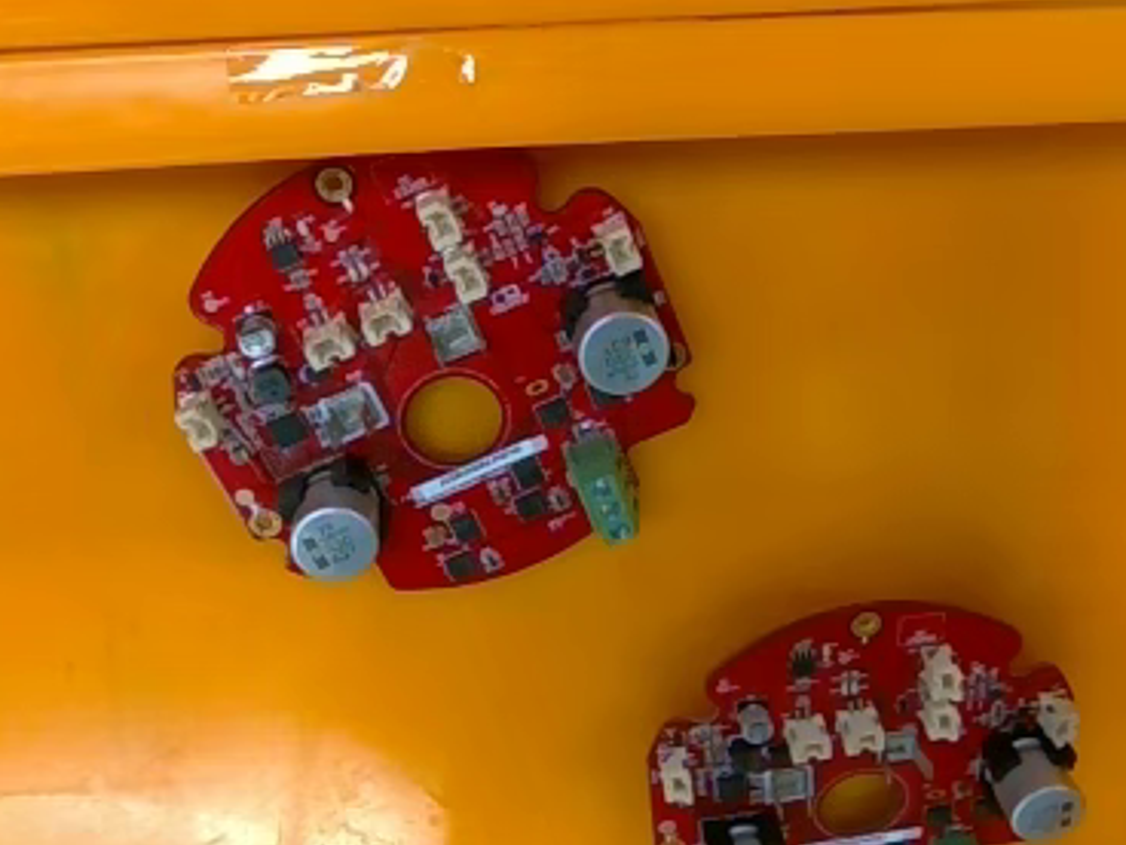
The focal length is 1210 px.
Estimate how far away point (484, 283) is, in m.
0.210
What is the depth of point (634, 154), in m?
0.221
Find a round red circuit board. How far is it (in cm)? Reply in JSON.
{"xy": [852, 745], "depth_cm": 24.5}
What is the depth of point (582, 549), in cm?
24.6
